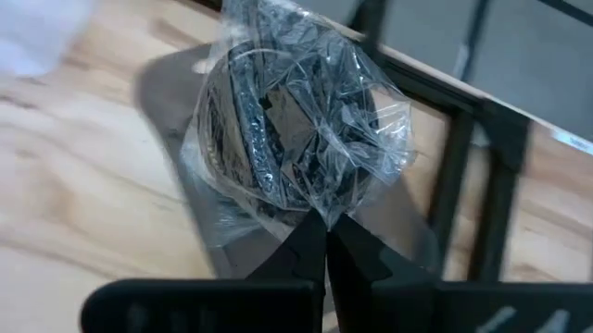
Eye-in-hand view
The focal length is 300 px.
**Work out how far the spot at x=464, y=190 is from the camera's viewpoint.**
Its depth is about 30.2 cm.

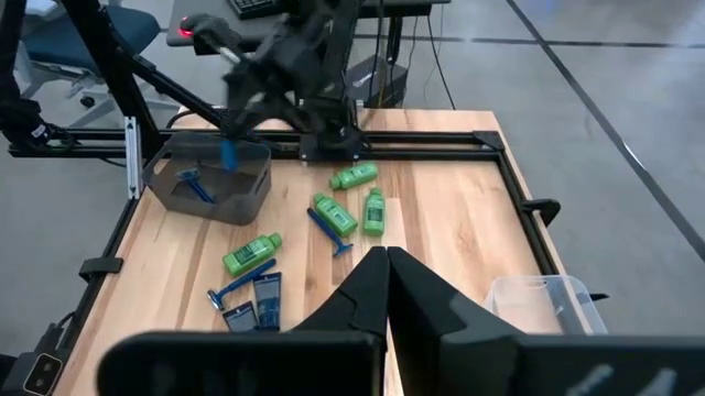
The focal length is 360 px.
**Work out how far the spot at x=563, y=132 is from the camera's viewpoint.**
Its depth is about 235.6 cm.

